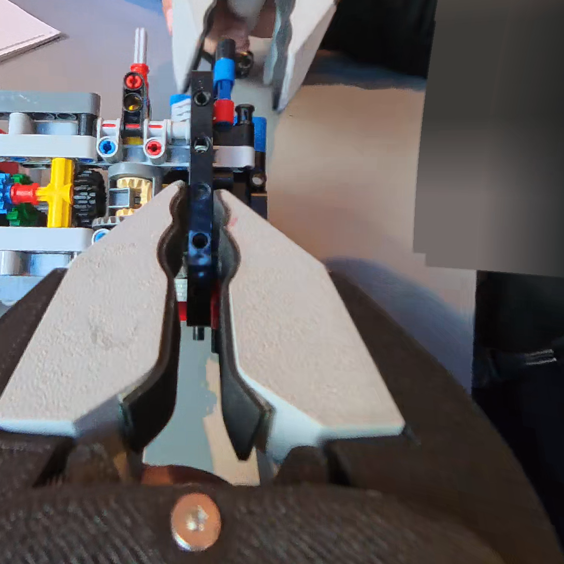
* **the point at (355,49) vs the black studless beam at (201,163) nearer:** black studless beam at (201,163)
* **farther from camera (the small blue pin at (223,72) vs the point at (389,120)):** point at (389,120)
* **foreground pick, the point at (61,448) vs the point at (296,239):** point at (61,448)
* **the point at (142,179) vs the point at (337,129) closest:** point at (142,179)
* **depth of the point at (216,66) (cm):** 14.3
* **est. distance the small blue pin at (223,72) to the point at (142,179) (cm):** 4.9
